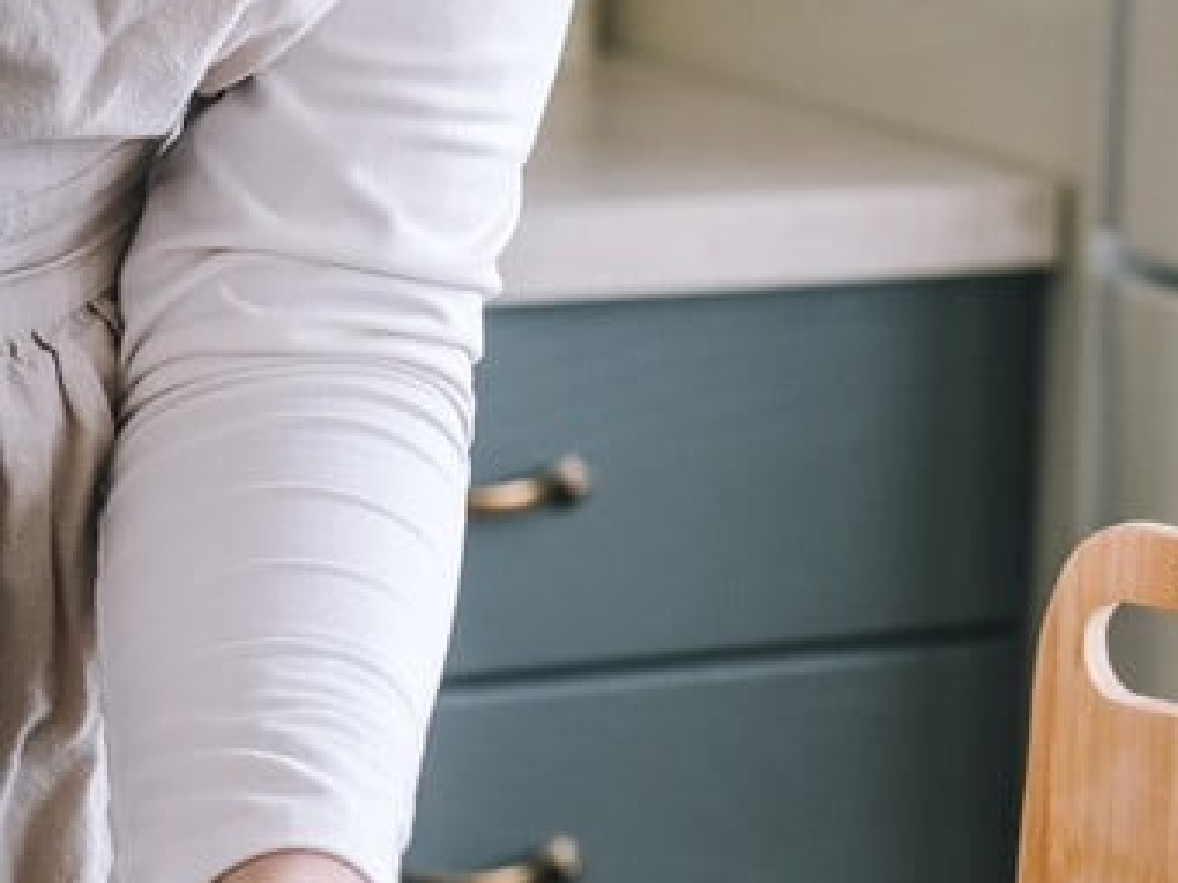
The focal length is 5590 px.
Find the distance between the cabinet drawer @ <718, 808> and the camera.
3.15 meters
